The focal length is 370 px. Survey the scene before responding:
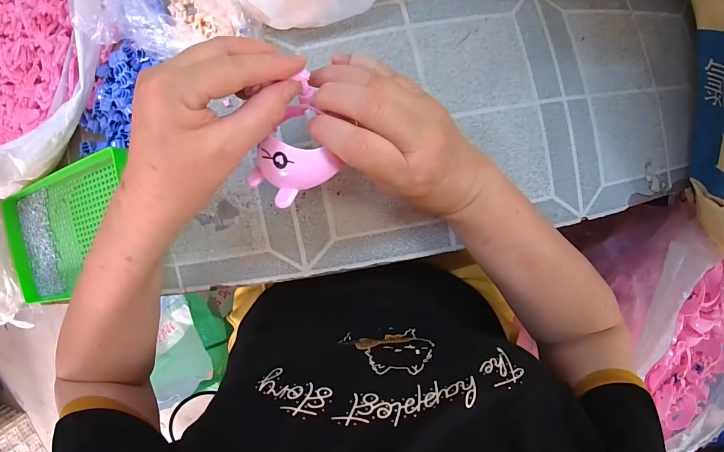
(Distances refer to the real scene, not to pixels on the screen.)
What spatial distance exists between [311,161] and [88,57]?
11.45 inches

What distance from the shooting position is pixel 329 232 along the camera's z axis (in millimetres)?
337

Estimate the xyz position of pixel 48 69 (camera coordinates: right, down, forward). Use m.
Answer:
(-0.377, -0.187, 0.296)

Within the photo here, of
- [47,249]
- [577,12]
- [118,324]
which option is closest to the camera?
[118,324]

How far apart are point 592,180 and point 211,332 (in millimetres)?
526

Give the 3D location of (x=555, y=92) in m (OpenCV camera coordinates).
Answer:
(0.190, -0.123, 0.305)

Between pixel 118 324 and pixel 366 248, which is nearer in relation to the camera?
pixel 118 324

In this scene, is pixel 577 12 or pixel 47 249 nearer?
pixel 577 12

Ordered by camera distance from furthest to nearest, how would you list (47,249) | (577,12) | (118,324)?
(47,249) > (577,12) > (118,324)

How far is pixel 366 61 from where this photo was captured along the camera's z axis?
22.0 centimetres

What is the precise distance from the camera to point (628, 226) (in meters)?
0.459

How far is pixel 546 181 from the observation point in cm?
32.0

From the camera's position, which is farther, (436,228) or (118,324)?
(436,228)

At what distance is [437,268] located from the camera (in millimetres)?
425

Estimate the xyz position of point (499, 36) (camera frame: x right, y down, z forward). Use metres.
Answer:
(0.136, -0.176, 0.302)

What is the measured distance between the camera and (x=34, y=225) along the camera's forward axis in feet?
1.122

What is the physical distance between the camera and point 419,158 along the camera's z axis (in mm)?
212

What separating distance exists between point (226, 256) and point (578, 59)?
40.9 centimetres

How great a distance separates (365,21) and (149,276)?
0.930 ft

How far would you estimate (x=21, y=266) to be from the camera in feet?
1.114

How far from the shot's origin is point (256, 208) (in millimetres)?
337

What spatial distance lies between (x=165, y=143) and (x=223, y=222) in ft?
0.612

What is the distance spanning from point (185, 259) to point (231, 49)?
0.238m
